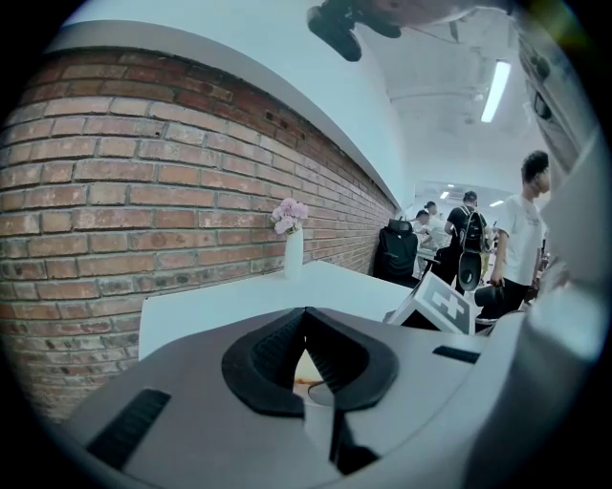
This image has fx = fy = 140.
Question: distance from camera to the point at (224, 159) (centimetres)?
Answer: approx. 36.6 centimetres

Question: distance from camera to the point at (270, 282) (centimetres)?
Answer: approx. 50.4 centimetres

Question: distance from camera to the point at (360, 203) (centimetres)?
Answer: approx. 117.0 centimetres

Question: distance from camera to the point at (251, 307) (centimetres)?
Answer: approx. 35.0 centimetres

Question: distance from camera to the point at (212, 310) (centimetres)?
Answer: approx. 30.3 centimetres

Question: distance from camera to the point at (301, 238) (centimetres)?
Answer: approx. 53.8 centimetres

